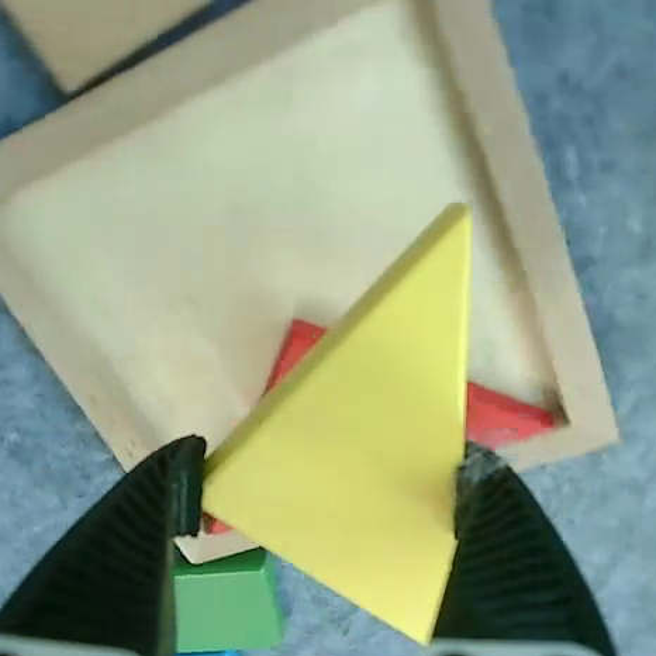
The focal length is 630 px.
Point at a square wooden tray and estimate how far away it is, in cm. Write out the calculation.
Pixel: (225, 193)
Edge pixels: (35, 343), (546, 188)
Size in the image = sqrt((546 - 35)**2 + (343 - 188)**2) = 534 px
Physical size ~ 11.8 cm
Depth = focal length * physical size / size in the image = 630 * 11.8 / 534 = 13.9 cm
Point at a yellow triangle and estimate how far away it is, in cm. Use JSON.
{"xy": [335, 475], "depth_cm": 11.1}
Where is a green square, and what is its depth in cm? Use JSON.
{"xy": [225, 597], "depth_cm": 18.6}
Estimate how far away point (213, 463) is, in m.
0.112
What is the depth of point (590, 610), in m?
0.080
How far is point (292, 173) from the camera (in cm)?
13.5
